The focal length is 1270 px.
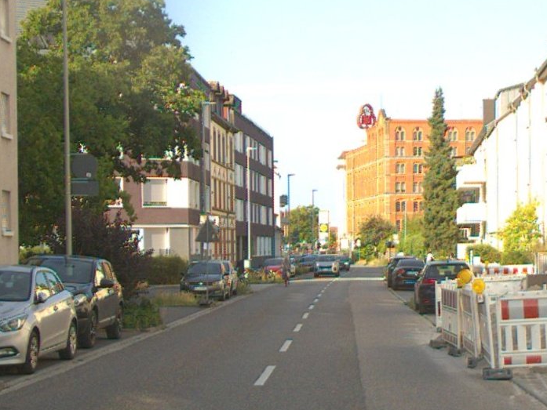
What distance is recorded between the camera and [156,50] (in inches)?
2430

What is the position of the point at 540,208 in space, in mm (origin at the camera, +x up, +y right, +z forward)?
(-167, 13153, 61766)

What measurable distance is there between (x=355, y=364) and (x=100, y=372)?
3713mm

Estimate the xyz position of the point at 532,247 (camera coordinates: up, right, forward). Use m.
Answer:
(-1.83, 11.91, 57.61)

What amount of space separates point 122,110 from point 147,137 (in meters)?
1.68

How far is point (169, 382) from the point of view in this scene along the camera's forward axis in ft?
54.2

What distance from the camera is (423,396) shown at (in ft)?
47.4

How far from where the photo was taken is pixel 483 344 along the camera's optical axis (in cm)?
1887

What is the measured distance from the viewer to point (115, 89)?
5455 centimetres

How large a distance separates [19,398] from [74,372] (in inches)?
124

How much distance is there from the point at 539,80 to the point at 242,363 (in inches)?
1795

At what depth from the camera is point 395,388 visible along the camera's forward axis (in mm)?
15374

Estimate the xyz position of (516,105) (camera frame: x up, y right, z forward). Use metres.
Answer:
(5.26, 13.42, 69.75)

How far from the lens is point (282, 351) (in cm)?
2123

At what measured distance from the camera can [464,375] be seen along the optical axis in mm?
17066

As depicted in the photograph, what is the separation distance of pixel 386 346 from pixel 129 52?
45186 millimetres

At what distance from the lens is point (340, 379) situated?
53.8 ft
